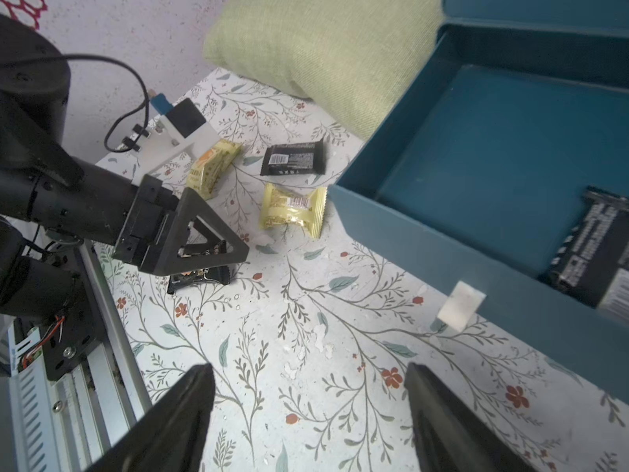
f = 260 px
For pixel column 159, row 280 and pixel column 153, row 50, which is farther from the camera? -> Pixel column 153, row 50
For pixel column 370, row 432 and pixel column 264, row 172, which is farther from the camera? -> Pixel column 264, row 172
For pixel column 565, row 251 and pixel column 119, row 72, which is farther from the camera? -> Pixel column 119, row 72
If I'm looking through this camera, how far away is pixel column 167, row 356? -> 28.2 cm
